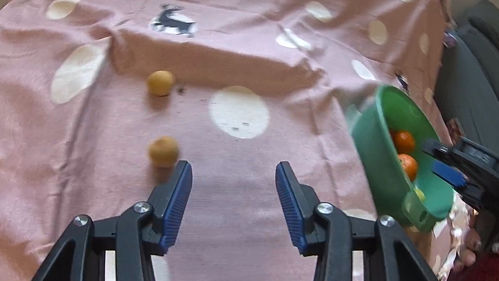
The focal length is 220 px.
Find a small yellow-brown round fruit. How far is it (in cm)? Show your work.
Position in the image: (160, 81)
Opposite edges: (160, 70), (160, 96)
Size in the image = 96 - 70 = 26 px
Actual size ≈ 2.6 cm
Distance = focal length * actual size / size in the image = 220 * 2.6 / 26 = 22.0 cm
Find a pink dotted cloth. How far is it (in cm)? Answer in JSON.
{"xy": [277, 32], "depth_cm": 36.0}
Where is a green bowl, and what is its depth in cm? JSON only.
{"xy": [393, 110], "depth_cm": 28.2}
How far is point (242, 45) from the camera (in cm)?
28.3
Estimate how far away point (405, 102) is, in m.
0.27
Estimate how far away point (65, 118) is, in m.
0.14
